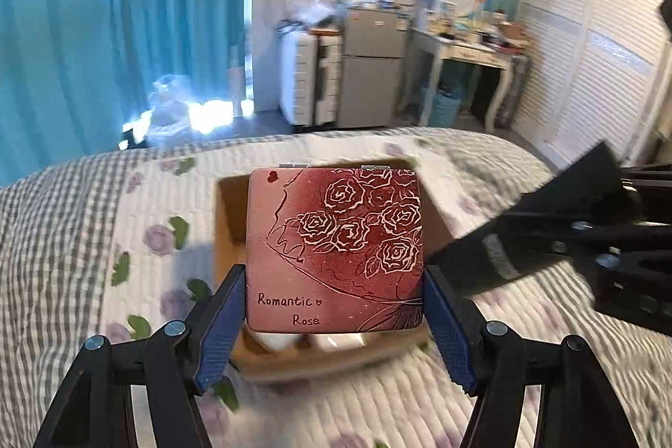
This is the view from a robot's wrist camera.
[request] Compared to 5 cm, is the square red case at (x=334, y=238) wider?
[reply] Yes
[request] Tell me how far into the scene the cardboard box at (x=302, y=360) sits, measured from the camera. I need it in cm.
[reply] Around 18.9 cm
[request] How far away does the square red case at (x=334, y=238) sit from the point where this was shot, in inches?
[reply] Around 4.2 in
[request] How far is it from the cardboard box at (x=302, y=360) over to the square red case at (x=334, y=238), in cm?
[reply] Around 13.5 cm
